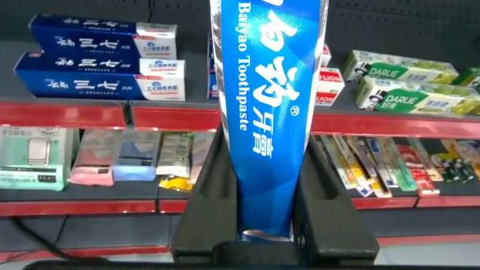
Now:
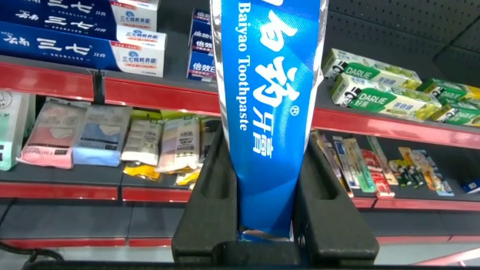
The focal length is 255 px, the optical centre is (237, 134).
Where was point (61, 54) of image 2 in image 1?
[94, 91]
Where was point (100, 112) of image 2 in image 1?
[134, 131]
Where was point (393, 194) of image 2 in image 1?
[438, 191]
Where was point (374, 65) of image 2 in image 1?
[400, 62]
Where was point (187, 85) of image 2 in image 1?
[208, 105]
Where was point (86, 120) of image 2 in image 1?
[122, 139]
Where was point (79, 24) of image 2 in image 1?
[107, 63]
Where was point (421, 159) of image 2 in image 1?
[470, 150]
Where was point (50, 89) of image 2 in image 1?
[89, 122]
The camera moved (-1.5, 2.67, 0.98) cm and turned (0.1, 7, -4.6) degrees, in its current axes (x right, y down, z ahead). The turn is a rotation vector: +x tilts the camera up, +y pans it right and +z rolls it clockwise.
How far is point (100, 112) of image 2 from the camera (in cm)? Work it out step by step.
Same point in image 1: (134, 131)
Lens distortion: small
With the camera's turn undone = (134, 131) rotated by (-0.1, -7, 4.6) degrees = (96, 121)
Parallax in y = 121 − 112 = 9 px, too small to triangulate
Depth ≈ 77.4 cm
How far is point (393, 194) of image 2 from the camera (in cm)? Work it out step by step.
Same point in image 1: (438, 191)
Lens distortion: small
With the camera's turn undone = (438, 191) rotated by (-0.1, -7, 4.6) degrees = (387, 200)
Parallax in x = 387 − 393 = -6 px, too small to triangulate
Depth ≈ 93.1 cm
